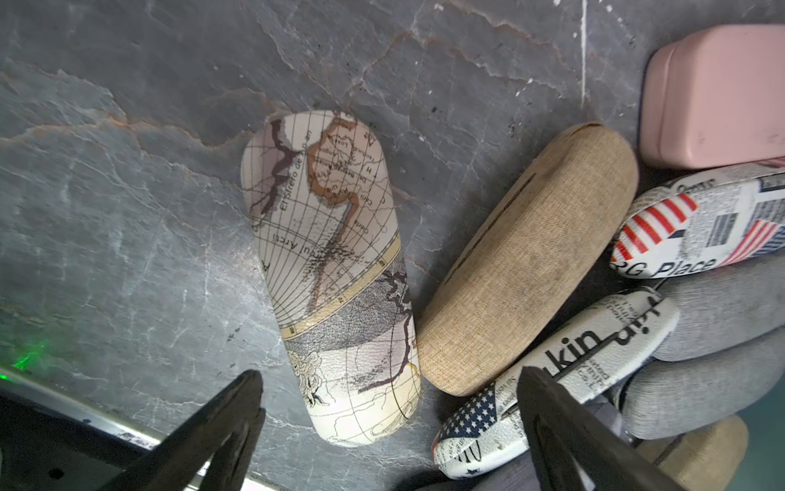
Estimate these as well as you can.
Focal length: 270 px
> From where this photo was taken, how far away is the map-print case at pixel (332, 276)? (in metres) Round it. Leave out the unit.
0.12
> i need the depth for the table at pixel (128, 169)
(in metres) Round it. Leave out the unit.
0.13
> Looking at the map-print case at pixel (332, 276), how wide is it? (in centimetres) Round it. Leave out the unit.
6
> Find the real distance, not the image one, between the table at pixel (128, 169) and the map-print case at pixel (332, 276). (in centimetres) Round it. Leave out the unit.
11
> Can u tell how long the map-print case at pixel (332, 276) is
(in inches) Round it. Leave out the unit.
6
